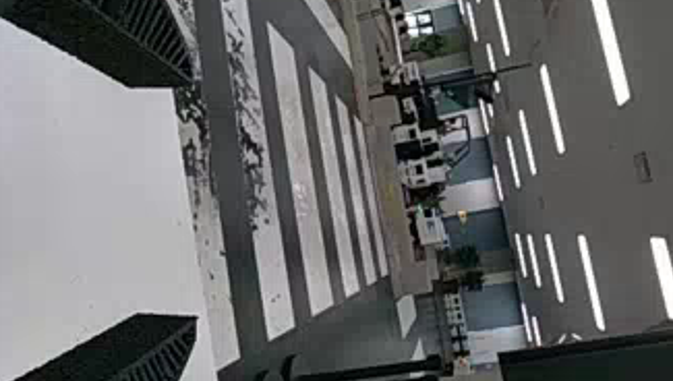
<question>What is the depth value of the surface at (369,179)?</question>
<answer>638.1 cm</answer>
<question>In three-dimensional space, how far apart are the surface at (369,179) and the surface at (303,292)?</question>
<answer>344.3 cm</answer>
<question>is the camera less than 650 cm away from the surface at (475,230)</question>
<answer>no</answer>
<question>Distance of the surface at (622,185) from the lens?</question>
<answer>414.3 cm</answer>
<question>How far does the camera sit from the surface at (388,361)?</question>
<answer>532.1 cm</answer>
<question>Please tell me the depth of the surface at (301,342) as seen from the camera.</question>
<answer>290.0 cm</answer>
